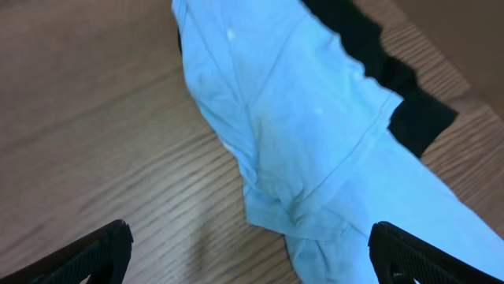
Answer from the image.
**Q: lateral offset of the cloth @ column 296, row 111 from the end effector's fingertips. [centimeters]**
right 4.7

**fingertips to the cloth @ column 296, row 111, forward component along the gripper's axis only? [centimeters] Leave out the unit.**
18.3

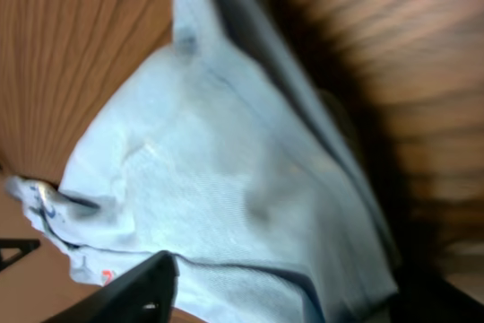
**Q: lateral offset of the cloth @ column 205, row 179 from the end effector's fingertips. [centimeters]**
left 3.1

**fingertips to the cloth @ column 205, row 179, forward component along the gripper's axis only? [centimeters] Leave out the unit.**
3.6

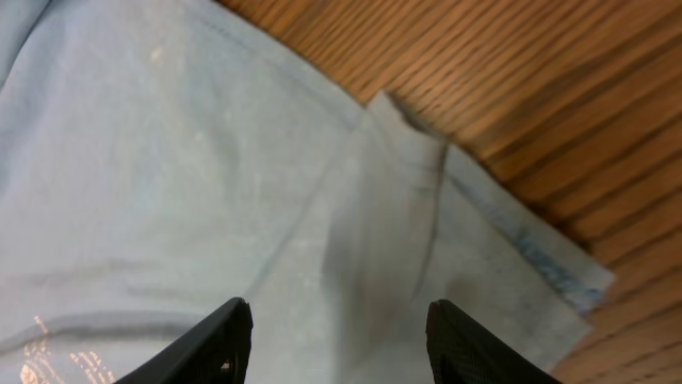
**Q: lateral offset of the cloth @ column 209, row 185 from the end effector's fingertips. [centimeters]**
left 6.5

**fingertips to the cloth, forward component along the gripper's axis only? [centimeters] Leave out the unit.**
8.7

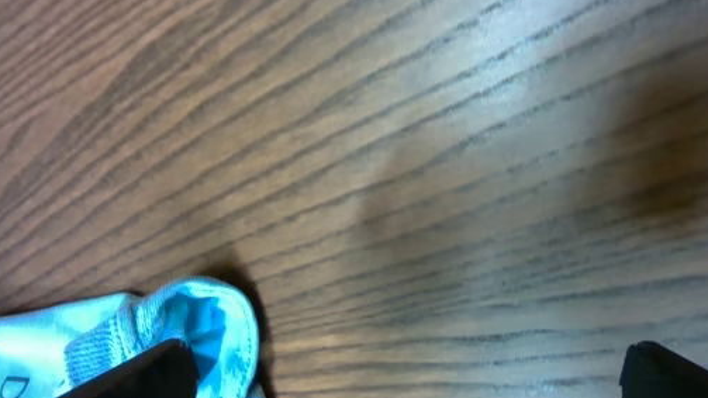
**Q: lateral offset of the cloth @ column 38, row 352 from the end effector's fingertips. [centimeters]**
left 17.0

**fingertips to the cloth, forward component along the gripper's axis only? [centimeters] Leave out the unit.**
8.6

